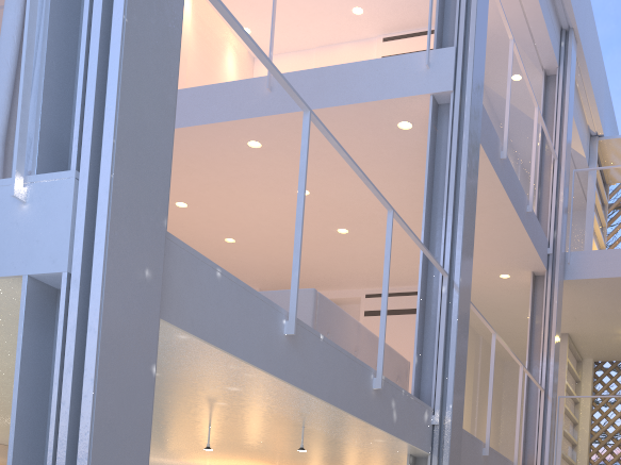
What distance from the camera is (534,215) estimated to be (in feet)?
15.6

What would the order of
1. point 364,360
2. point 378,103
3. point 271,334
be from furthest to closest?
point 378,103 > point 364,360 > point 271,334

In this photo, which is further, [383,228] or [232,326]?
[383,228]

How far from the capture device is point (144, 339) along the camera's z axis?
4.99 ft

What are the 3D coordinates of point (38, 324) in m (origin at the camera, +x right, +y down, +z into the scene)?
(-0.45, 0.15, 1.52)

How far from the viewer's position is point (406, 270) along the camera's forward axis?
17.3 ft

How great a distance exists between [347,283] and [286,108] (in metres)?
1.95

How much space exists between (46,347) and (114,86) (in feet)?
1.39

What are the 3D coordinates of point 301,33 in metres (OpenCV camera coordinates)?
(-0.03, -1.02, 5.49)

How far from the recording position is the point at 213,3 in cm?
198

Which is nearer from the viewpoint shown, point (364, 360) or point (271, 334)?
point (271, 334)

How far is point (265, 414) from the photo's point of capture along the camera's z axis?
8.33 feet

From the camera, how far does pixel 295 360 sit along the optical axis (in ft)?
7.09

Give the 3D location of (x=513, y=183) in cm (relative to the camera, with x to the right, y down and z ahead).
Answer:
(95, -22, 436)

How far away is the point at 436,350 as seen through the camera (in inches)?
125

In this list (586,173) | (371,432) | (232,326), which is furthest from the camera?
(586,173)

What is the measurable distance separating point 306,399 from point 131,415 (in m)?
0.88

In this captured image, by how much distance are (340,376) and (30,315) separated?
1.05m

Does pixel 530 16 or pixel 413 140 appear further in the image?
pixel 530 16

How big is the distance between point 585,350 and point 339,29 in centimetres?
280

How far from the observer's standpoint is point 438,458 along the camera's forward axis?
3020 mm

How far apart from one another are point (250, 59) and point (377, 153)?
6.31ft

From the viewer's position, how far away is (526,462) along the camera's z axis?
15.5 feet
